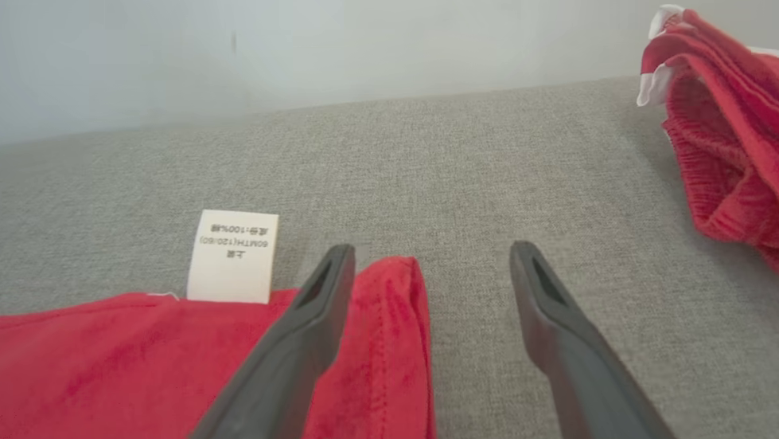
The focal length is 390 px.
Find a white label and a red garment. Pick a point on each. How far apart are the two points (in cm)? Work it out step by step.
White label: at (235, 239), depth: about 13.7 cm
Red garment: at (79, 386), depth: about 12.3 cm
Gap across the image: about 6.6 cm
Depth gap = 13.7 - 12.3 = 1.4 cm
Distance = sqrt(gap across the image^2 + depth gap^2) = sqrt(6.6^2 + 1.4^2) = 6.7 cm
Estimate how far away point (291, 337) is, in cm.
8.1
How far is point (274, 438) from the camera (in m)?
0.064
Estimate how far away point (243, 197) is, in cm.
19.6
